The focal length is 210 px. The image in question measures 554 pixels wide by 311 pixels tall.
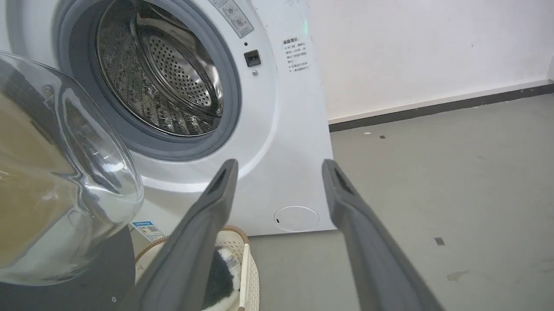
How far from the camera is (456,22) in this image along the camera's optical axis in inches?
26.25

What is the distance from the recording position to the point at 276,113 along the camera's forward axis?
1.229 ft

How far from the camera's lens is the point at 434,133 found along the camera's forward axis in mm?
781

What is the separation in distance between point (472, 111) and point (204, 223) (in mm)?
1118

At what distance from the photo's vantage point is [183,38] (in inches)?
26.34

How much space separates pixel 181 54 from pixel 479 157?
1.013 meters

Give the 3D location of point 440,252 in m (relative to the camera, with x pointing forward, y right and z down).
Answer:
(0.467, 0.378, 0.224)

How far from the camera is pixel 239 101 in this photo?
38.2cm

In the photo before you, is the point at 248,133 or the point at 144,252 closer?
the point at 248,133

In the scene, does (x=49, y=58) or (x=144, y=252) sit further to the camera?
(x=144, y=252)

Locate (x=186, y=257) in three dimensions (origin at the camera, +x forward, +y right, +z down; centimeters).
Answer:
(6.2, -2.6, 3.1)

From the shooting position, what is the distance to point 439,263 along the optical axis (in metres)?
0.449

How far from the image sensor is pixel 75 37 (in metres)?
0.342

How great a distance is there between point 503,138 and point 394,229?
52.4cm

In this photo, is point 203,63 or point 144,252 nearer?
point 144,252

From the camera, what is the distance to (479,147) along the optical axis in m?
0.666

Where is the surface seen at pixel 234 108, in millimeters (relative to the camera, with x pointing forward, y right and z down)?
(386, -74, -83)

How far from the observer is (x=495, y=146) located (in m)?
0.649

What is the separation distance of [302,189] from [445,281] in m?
0.350

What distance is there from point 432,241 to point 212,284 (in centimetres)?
50.9

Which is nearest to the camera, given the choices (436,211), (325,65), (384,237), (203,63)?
(384,237)

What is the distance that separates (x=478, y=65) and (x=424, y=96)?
0.658 ft

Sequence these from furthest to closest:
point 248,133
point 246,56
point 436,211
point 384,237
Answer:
point 436,211
point 248,133
point 246,56
point 384,237
